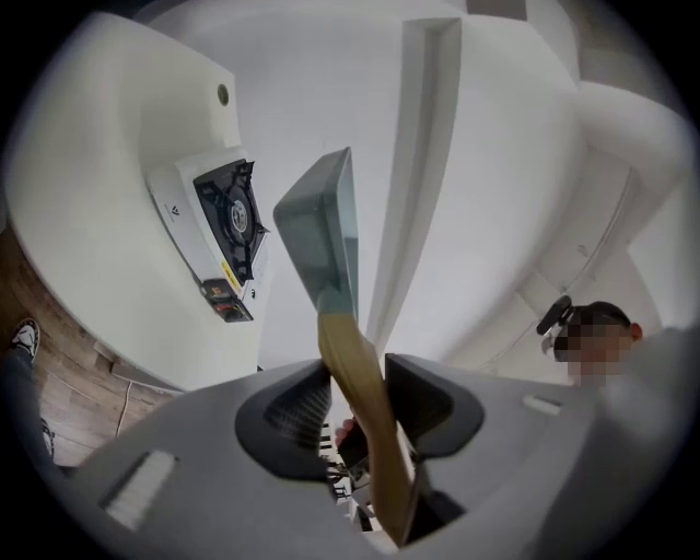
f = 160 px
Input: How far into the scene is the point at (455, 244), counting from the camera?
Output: 0.79 m
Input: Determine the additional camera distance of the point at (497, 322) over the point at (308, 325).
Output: 0.56 m
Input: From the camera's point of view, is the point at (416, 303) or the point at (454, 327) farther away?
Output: the point at (454, 327)
